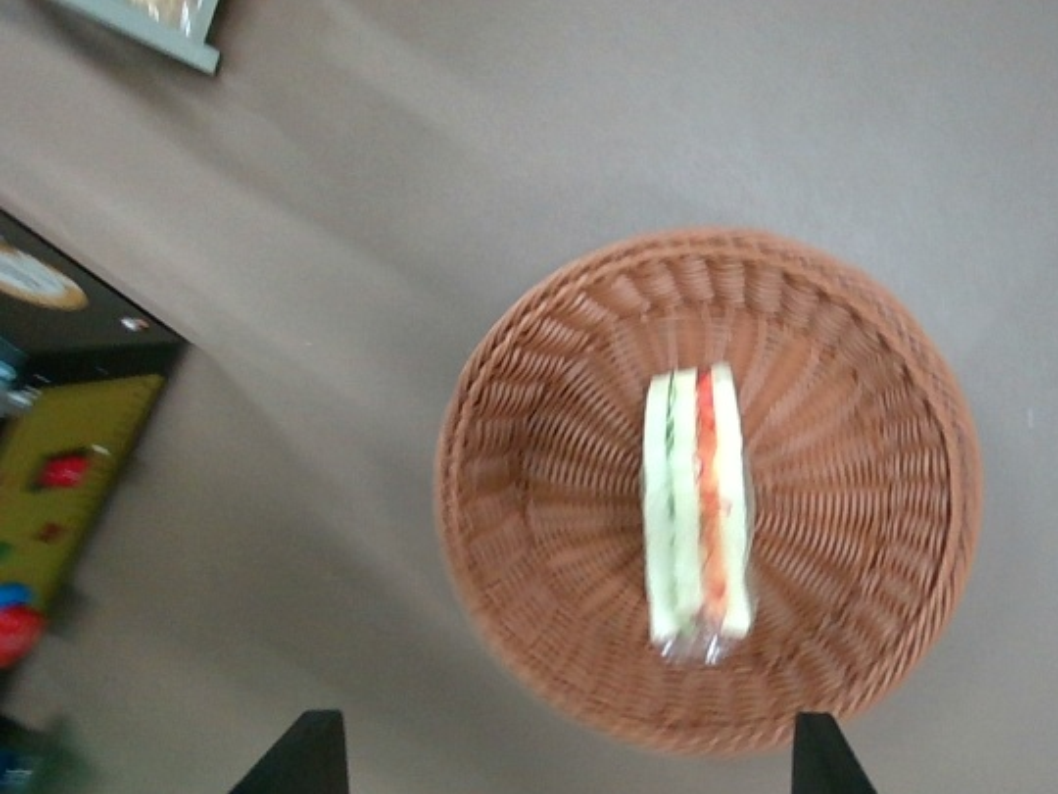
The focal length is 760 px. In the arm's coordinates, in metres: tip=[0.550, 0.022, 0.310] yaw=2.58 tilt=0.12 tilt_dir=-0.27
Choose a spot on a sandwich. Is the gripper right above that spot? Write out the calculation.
Sandwich: pixel (698, 512)
Spot straight below the gripper: (659, 492)
Gap right in the picture ≈ 0.020 m
Gap up in the picture ≈ -0.007 m
Picture right, in the arm's axes = (cos(yaw), sin(yaw)) = (cos(2.58), sin(2.58)) = (-0.846, 0.533)
Picture up, in the arm's axes = (-sin(yaw), cos(yaw)) = (-0.533, -0.846)
Move = gap right × picture right + gap up × picture up = 0.020 × (-0.846, 0.533) + (-0.007) × (-0.533, -0.846) = (-0.013, 0.017) m
New position = tip + move = (0.550, 0.022) + (-0.013, 0.017) = (0.537, 0.039) m
Distance to move = √((-0.013)² + 0.017²) = 0.021 m
Lined up (within 0.02 m)? 0.021 ≥ 0.02, so no
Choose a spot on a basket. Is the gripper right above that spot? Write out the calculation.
Basket: pixel (861, 626)
Spot straight below the gripper: (659, 492)
Gap right in the picture ≈ 0.113 m
Gap up in the picture ≈ -0.090 m
Picture right, in the arm's axes = (cos(yaw), sin(yaw)) = (cos(2.58), sin(2.58)) = (-0.846, 0.533)
Picture up, in the arm's axes = (-sin(yaw), cos(yaw)) = (-0.533, -0.846)
Move = gap right × picture right + gap up × picture up = 0.113 × (-0.846, 0.533) + (-0.090) × (-0.533, -0.846) = (-0.048, 0.136) m
New position = tip + move = (0.550, 0.022) + (-0.048, 0.136) = (0.502, 0.158) m
Distance to move = √((-0.048)² + 0.136²) = 0.144 m
Lined up (within 0.02 m)? 0.144 ≥ 0.02, so no
